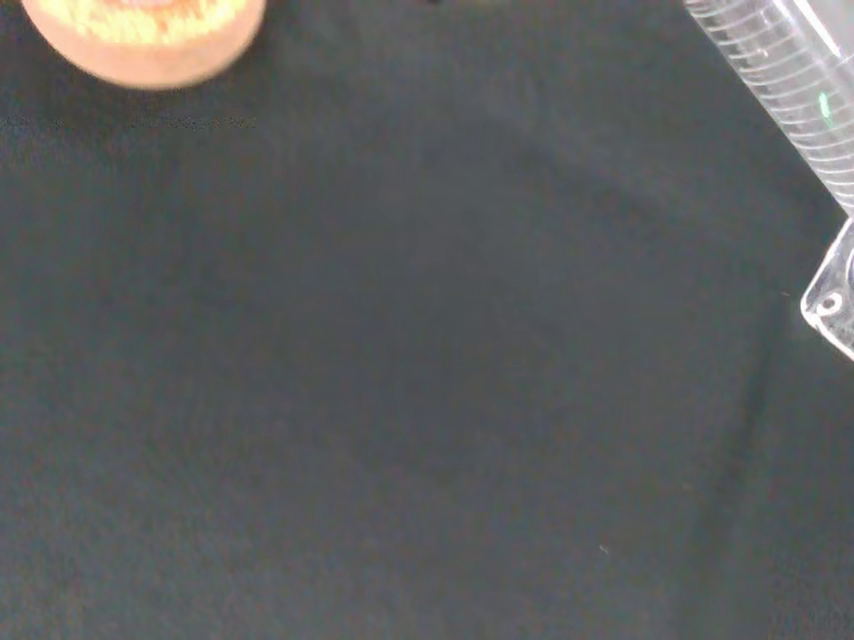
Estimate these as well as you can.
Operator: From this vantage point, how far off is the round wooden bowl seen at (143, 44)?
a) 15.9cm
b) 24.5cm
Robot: b
